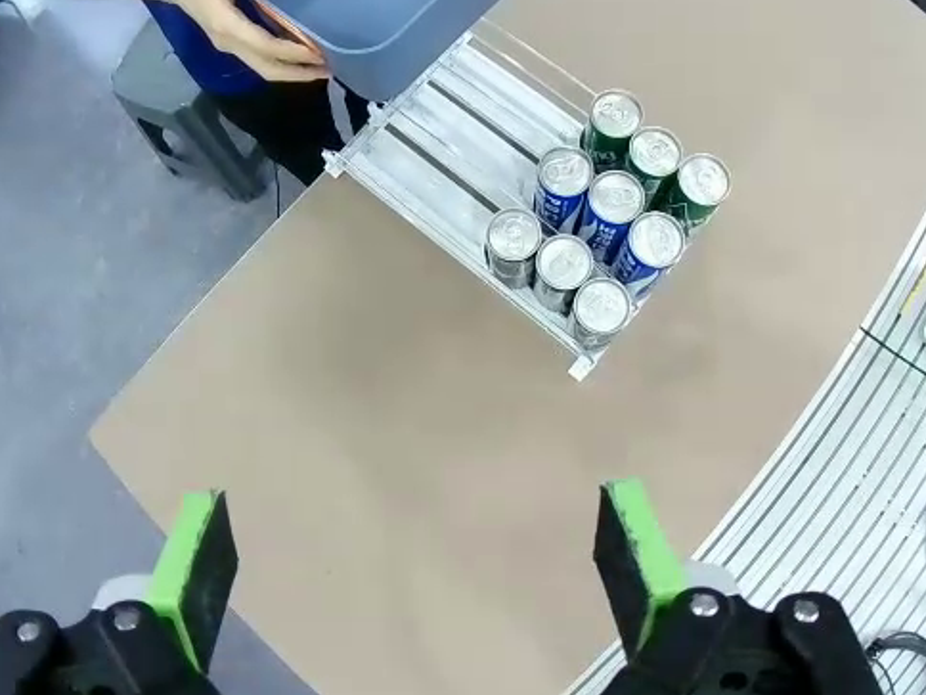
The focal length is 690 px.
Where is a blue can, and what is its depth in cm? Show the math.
Pixel: (563, 173)
Opposite edges: (538, 186), (585, 192)
Apparent size = √((585 - 538)² + (192 - 186)²) = 47 px
Actual size ≈ 4.4 cm
Distance = focal length × actual size / apparent size = 690 × 4.4 / 47 = 64.6 cm
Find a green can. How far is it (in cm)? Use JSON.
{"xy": [615, 117], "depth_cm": 62.1}
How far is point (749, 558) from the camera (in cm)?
75.0
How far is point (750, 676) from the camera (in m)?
0.086
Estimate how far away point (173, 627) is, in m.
0.097
